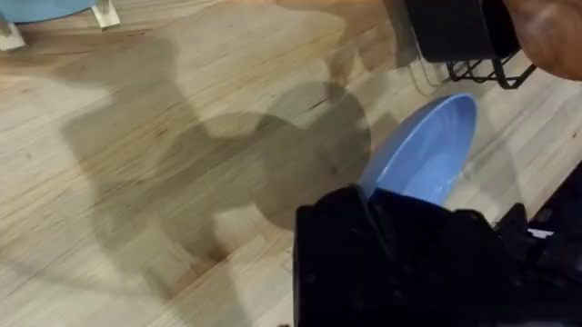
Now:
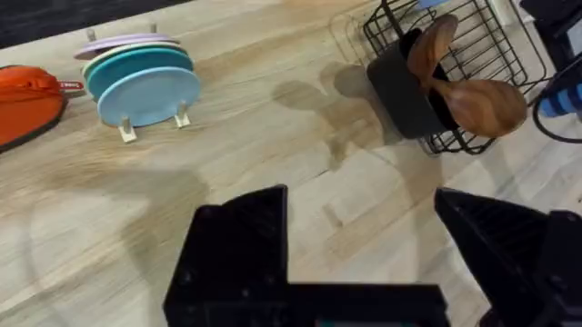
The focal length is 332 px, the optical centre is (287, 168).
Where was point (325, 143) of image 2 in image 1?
[324, 63]
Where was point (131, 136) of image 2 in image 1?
[14, 41]
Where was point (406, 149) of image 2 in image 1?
[418, 73]
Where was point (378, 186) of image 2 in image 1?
[383, 122]
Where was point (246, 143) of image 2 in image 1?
[214, 59]
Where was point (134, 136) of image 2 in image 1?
[20, 41]
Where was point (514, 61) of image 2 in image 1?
out of view
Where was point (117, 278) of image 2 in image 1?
[26, 262]
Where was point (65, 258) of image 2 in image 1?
out of view
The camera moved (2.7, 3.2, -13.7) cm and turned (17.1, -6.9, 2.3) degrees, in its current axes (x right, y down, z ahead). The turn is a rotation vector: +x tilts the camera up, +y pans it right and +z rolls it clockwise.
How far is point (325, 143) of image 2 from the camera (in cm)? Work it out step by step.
In image 1: (324, 63)
Lens distortion: small
With the camera's turn undone = (324, 63) rotated by (-17.1, 6.9, -2.3) degrees = (361, 162)
Shift in x = 361 - 325 = 36 px
Pixels from centre = 361 - 287 = 74 px
Depth = (focal length * move right - pixels from centre * move ahead) / shift = (332 * 2.7 - 74 * (-13.7)) / 36 = (896.4 - (-1013.8)) / 36 = 1910.2 / 36 = 53.1 cm
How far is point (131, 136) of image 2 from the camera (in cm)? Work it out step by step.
In image 1: (14, 41)
Lens distortion: small
With the camera's turn undone = (14, 41) rotated by (-17.1, 6.9, -2.3) degrees = (86, 160)
Shift in x = 86 - 131 = -45 px
Pixels from centre = 86 - 287 = -201 px
Depth = (focal length * move right - pixels from centre * move ahead) / shift = (332 * 2.7 - (-201) * (-13.7)) / (-45) = (896.4 - 2753.7) / (-45) = -1857.3 / (-45) = 41.3 cm
